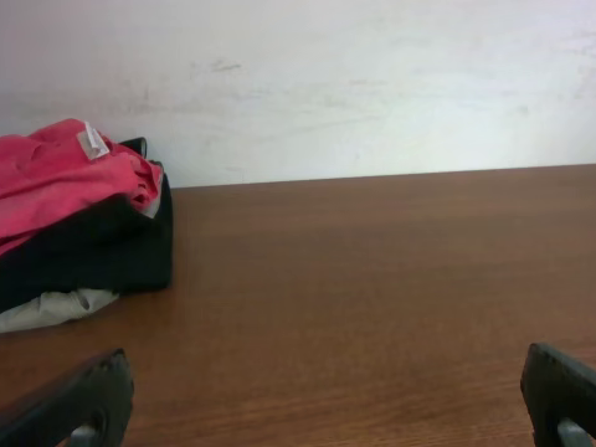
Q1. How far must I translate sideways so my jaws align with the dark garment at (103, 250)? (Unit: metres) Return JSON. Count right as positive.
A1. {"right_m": -0.21}

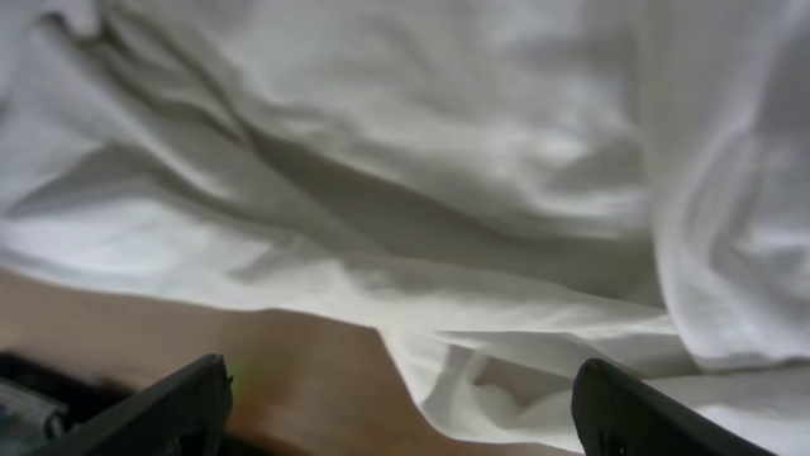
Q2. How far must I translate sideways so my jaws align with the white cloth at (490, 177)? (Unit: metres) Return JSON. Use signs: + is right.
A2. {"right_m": 0.03}

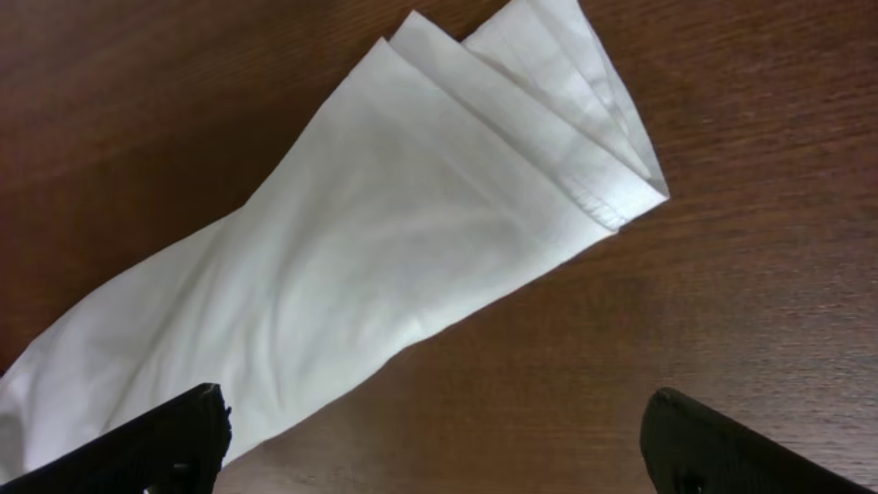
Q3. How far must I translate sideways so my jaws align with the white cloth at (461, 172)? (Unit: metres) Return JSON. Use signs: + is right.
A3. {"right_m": 0.01}

